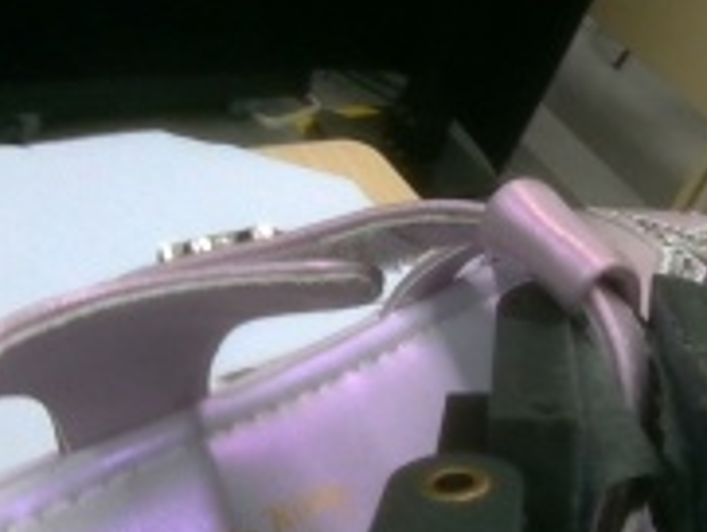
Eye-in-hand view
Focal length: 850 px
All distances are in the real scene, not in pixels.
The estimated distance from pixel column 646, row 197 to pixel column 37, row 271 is 6 ft.
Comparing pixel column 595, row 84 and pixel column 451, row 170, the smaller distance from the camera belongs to pixel column 451, row 170.
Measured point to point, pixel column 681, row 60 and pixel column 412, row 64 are 2 ft apart.
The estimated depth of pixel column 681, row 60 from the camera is 6 ft.
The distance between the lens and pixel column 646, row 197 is 6 ft.
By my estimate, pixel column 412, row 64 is 5 ft from the camera.
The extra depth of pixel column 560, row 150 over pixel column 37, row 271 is 5 ft.
